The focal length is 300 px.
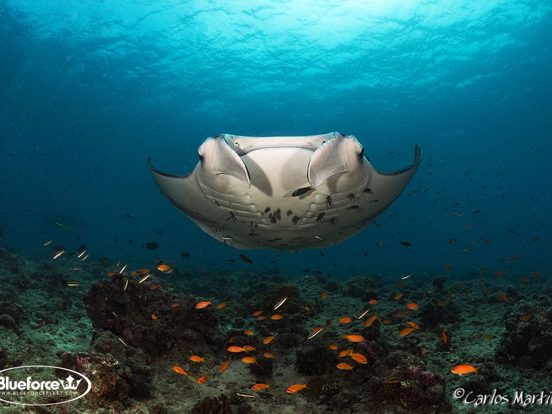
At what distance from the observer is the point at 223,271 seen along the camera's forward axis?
63.5ft

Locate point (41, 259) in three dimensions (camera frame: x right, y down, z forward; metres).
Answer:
(-13.83, 3.08, 17.93)

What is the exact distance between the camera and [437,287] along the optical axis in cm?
1142

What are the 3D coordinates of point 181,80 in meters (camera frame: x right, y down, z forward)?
(-9.04, -12.13, 28.83)

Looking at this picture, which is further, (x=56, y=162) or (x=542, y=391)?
(x=56, y=162)

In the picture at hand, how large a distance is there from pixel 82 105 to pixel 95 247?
46.4 m

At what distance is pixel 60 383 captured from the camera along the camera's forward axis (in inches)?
165

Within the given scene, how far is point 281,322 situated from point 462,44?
90.9 feet

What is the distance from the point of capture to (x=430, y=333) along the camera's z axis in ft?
21.1

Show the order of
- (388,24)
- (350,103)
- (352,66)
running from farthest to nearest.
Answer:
(350,103) → (352,66) → (388,24)

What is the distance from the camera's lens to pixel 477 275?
63.5 ft

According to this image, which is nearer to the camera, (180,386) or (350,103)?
(180,386)

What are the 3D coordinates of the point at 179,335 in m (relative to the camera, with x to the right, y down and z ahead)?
(-1.77, 2.35, 5.51)

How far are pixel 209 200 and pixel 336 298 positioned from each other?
7.30 metres

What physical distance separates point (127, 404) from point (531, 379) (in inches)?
229

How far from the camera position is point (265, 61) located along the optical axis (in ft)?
85.9

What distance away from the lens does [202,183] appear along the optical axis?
146 inches

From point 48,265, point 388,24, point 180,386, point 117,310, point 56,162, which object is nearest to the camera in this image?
point 180,386

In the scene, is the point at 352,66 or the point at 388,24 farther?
the point at 352,66

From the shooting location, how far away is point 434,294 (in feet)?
33.9

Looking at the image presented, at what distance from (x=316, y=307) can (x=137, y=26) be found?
24.2 metres

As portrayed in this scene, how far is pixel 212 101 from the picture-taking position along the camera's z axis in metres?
32.1

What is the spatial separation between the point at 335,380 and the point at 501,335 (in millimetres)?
3877
